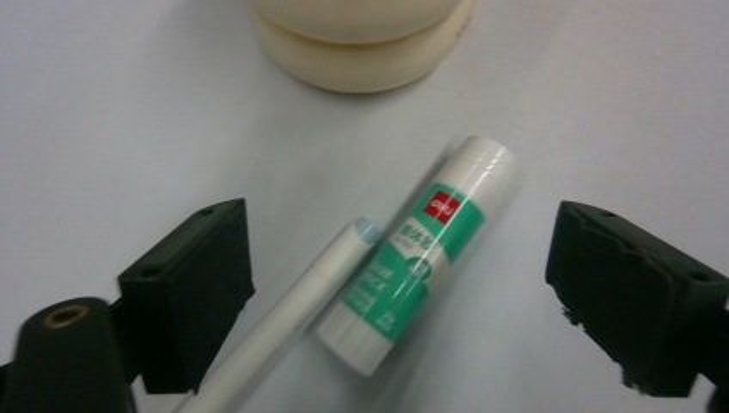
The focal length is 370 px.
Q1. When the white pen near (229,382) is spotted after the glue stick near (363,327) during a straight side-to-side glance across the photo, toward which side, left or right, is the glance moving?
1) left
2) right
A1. 1)

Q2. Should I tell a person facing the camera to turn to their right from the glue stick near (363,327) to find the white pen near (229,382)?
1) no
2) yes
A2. 2)

